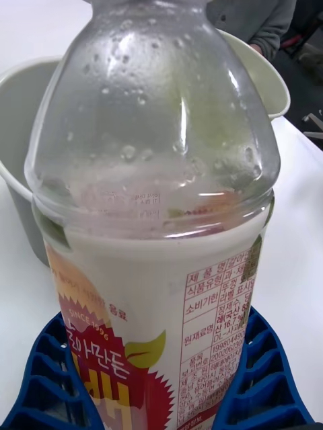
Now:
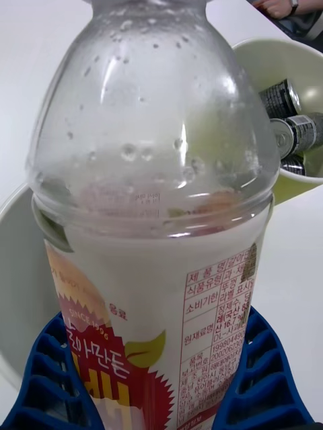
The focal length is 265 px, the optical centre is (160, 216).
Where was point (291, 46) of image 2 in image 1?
[229, 38]
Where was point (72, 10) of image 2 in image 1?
[46, 10]
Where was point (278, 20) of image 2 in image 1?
hidden
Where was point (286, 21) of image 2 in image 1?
hidden
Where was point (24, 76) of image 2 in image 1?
out of view
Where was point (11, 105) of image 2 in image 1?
out of view
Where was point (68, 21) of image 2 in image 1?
[42, 17]
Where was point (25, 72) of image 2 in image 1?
out of view
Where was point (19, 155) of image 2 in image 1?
out of view
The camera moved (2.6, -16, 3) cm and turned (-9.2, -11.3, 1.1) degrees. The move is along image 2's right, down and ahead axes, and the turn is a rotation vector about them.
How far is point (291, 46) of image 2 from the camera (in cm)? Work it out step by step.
Same point in image 1: (229, 38)
Lens distortion: small
Without the rotation = (229, 38) rotated by (9.2, 11.3, -1.1) degrees = (299, -53)
Shift in y = -53 - 46 = -99 px
Pixels from centre = -53 - 216 = -269 px
Depth = (focal length × move down - pixels from centre × move ahead) / shift = (265 × (-16) - (-269) × 3) / (-99) = (-4240 - (-807)) / (-99) = -3433 / (-99) = 34.7 cm
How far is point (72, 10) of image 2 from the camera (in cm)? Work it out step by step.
Same point in image 1: (46, 10)
Lens distortion: small
Without the rotation = (46, 10) rotated by (9.2, 11.3, -1.1) degrees = (87, -48)
Shift in y = -48 - 10 = -58 px
Pixels from centre = -48 - 216 = -264 px
Depth = (focal length × move down - pixels from centre × move ahead) / shift = (265 × (-16) - (-264) × 3) / (-58) = (-4240 - (-792)) / (-58) = -3448 / (-58) = 59.4 cm
